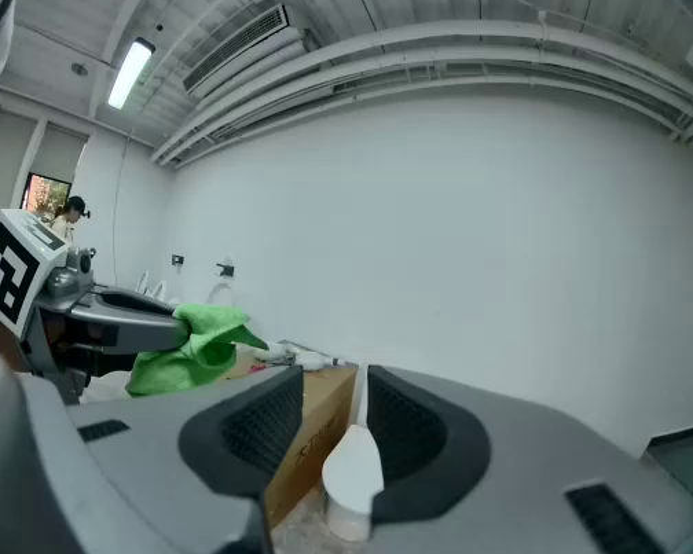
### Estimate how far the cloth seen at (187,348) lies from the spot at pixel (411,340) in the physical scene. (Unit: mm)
About 1159 millimeters

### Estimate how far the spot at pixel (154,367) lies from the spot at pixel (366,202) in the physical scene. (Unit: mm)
About 1341 millimeters

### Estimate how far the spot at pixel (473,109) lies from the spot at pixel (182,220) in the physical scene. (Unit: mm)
About 3454 millimeters

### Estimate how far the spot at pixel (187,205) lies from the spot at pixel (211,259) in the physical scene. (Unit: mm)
About 1146 millimeters

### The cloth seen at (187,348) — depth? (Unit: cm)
About 16 centimeters

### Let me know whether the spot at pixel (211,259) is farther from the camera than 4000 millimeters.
No

